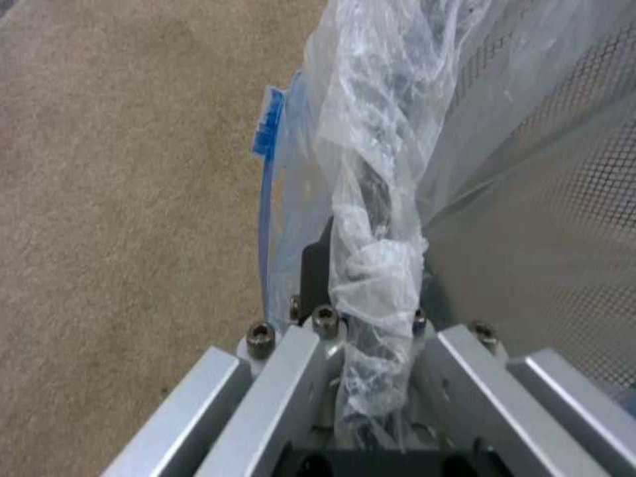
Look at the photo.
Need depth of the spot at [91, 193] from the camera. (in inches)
Somewhere near 15 in.

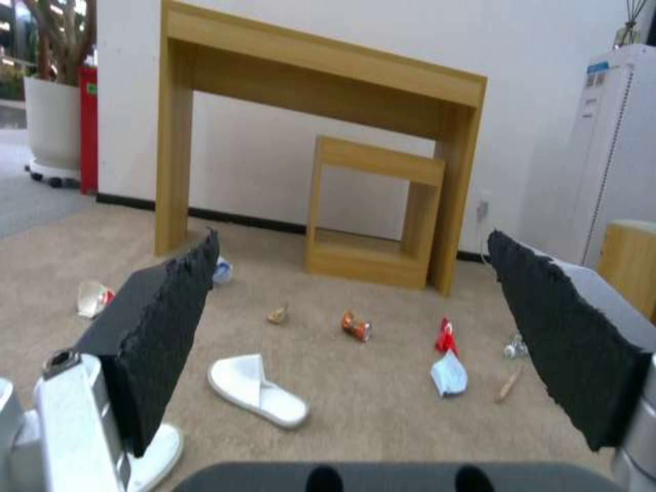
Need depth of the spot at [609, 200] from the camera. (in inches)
Somewhere near 66 in.

